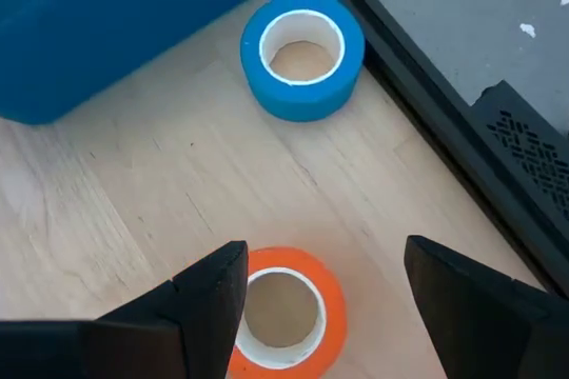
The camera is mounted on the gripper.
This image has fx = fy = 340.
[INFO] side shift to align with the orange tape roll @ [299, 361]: 0.008 metres to the left
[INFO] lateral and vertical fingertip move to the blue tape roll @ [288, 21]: 0.013 metres to the left, 0.075 metres up
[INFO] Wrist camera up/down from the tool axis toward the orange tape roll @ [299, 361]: down
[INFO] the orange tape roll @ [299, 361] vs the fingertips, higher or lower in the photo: lower
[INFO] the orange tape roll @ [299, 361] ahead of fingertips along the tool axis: 0.014 metres
